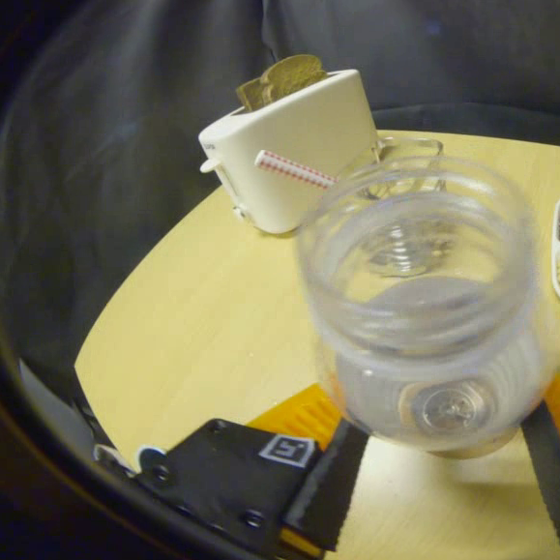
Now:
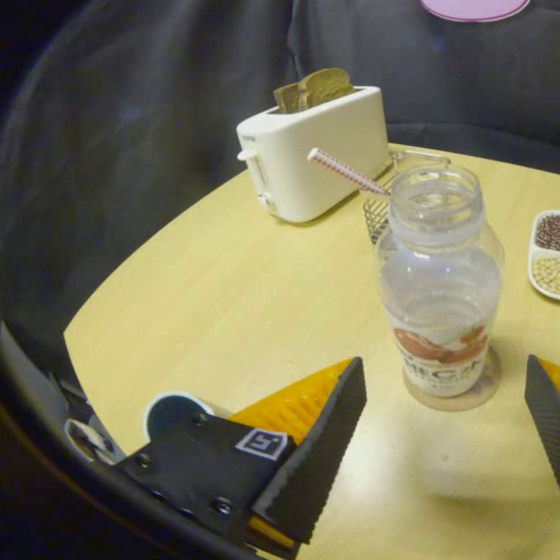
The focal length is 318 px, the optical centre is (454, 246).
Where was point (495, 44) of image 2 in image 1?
[485, 12]
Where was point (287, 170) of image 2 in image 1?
[258, 177]
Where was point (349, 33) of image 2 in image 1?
[327, 21]
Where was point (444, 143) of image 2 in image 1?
[444, 125]
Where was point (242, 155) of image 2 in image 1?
[207, 165]
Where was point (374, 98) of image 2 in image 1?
[351, 82]
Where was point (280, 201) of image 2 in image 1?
[256, 212]
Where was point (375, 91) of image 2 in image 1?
[351, 74]
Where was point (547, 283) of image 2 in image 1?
out of view
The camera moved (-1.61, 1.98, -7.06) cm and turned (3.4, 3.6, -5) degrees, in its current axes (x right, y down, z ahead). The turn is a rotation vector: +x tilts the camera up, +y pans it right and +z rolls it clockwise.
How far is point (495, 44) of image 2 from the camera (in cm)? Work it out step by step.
In image 1: (485, 12)
Lens distortion: too large to triangulate
Depth by eye: about 51.9 cm
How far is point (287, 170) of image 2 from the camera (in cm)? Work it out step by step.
In image 1: (258, 177)
Lens distortion: too large to triangulate
Depth by eye: about 36.4 cm
